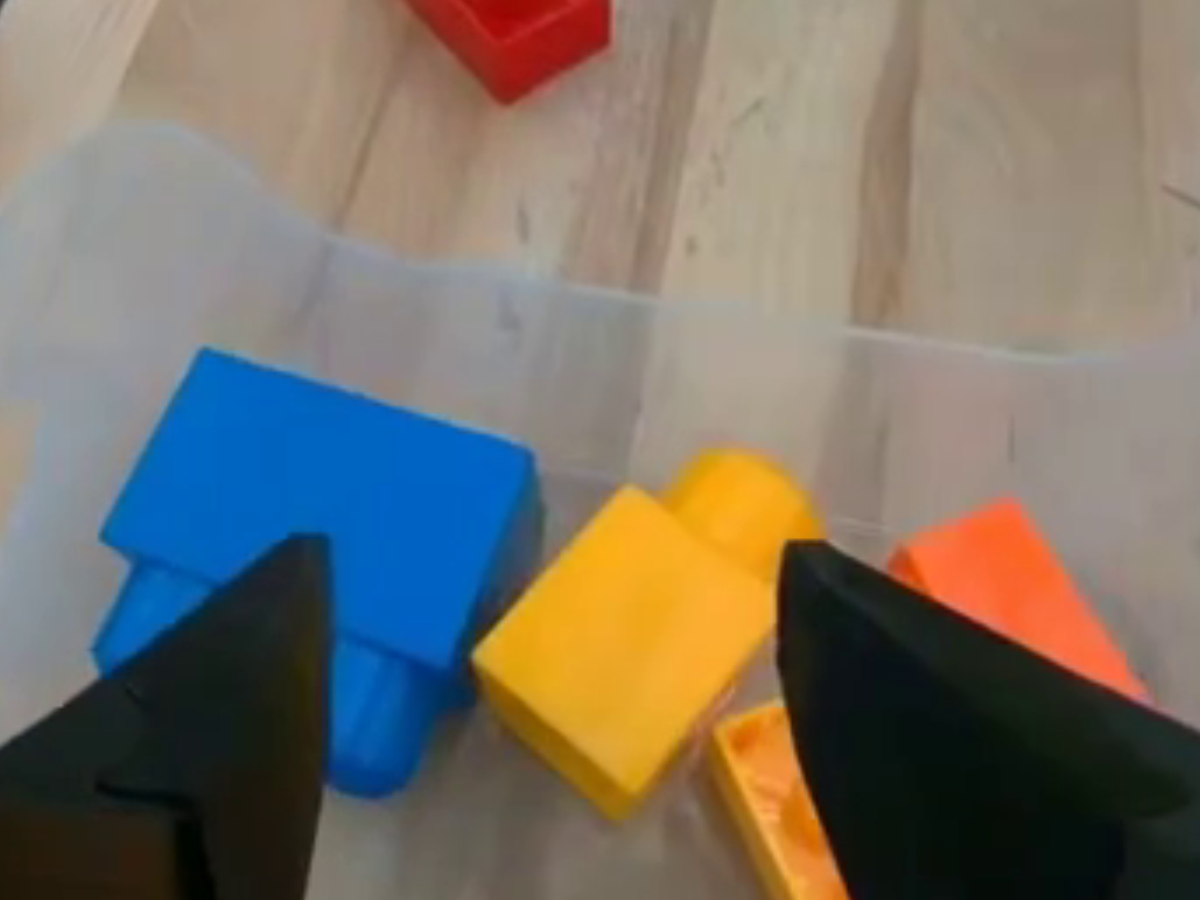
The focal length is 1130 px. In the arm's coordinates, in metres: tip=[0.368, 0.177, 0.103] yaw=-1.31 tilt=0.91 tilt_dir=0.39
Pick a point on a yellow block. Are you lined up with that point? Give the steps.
Yellow block: pixel (631, 635)
Spot straight below the gripper: (601, 742)
Error right in the picture ≈ 0.005 m
Error up in the picture ≈ 0.016 m
Picture right, in the arm's axes = (cos(yaw), sin(yaw)) = (cos(-1.31), sin(-1.31)) = (0.258, -0.966)
Picture up, in the arm's axes = (-sin(yaw), cos(yaw)) = (0.966, 0.258)
Move = error right × picture right + error up × picture up = 0.005 × (0.258, -0.966) + 0.016 × (0.966, 0.258) = (0.017, -0.001) m
Goal = tip + move = (0.368, 0.177) + (0.017, -0.001) = (0.385, 0.176) m
Distance to move = √(0.017² + (-0.001)²) = 0.017 m
Lined up (within 0.02 m)? 0.017 < 0.02, so yes
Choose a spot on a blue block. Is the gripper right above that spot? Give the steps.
Blue block: pixel (281, 457)
Spot straight below the gripper: (601, 742)
Error right in the picture ≈ -0.049 m
Error up in the picture ≈ 0.047 m
Picture right, in the arm's axes = (cos(yaw), sin(yaw)) = (cos(-1.31), sin(-1.31)) = (0.258, -0.966)
Picture up, in the arm's axes = (-sin(yaw), cos(yaw)) = (0.966, 0.258)
Move = error right × picture right + error up × picture up = -0.049 × (0.258, -0.966) + 0.047 × (0.966, 0.258) = (0.033, 0.059) m
Goal = tip + move = (0.368, 0.177) + (0.033, 0.059) = (0.401, 0.236) m
Distance to move = √(0.033² + 0.059²) = 0.068 m
Lined up (within 0.02 m)? 0.068 ≥ 0.02, so no
